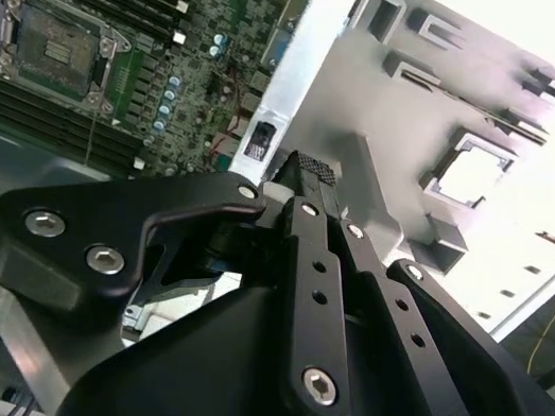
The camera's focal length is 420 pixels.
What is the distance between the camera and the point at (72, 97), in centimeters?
~34 centimetres
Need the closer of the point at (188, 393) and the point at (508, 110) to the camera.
the point at (188, 393)
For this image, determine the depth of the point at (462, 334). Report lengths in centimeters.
~10 centimetres
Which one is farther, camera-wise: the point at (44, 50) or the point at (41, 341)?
the point at (44, 50)
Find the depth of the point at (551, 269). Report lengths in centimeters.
~45 centimetres
